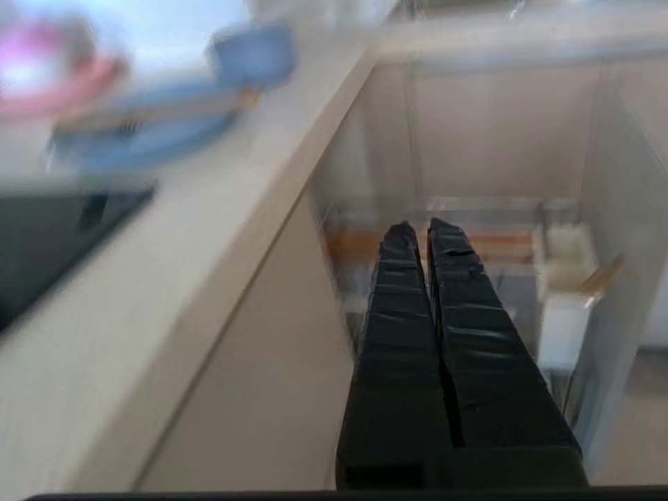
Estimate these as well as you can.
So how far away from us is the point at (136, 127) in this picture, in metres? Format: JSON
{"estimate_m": 0.484}
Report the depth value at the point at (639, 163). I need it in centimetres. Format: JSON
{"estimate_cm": 49.0}
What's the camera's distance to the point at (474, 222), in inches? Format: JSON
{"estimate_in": 35.0}
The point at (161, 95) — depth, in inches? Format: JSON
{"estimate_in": 22.2}
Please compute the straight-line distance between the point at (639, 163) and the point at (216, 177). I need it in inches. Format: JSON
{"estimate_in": 18.1}
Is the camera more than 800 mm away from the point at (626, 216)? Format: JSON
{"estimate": false}
